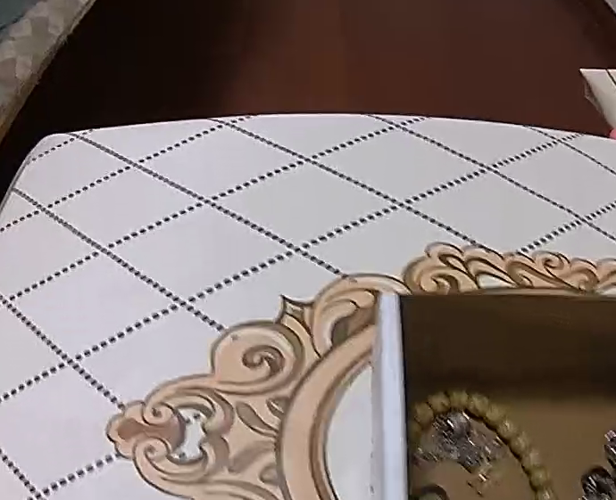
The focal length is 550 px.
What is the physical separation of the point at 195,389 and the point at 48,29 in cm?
50.8

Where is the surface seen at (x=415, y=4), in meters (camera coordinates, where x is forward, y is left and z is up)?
(1.352, -0.279, 0.672)

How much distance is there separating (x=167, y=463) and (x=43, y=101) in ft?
3.875

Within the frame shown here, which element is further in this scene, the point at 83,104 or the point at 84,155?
the point at 83,104

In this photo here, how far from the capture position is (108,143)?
1.127 feet

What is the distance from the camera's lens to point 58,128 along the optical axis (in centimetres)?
107.5

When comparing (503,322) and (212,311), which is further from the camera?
(212,311)

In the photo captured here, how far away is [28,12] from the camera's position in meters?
0.514

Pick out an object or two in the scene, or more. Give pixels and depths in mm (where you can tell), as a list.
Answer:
- open cardboard box (390, 467): 141 mm
- white patterned table (147, 253): 282 mm
- wooden bead bracelet (522, 458)

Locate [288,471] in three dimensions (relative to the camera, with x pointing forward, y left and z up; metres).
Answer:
(0.209, 0.008, -0.089)

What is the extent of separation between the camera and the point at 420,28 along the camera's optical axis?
1.262 meters

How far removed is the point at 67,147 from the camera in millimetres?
346

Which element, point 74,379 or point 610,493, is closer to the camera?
point 610,493

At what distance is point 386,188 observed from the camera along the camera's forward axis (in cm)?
30.3

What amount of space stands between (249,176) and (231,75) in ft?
2.985

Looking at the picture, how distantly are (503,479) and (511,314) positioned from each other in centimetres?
7.2

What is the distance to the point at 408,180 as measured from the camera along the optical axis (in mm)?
306

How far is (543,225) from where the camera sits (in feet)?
0.934
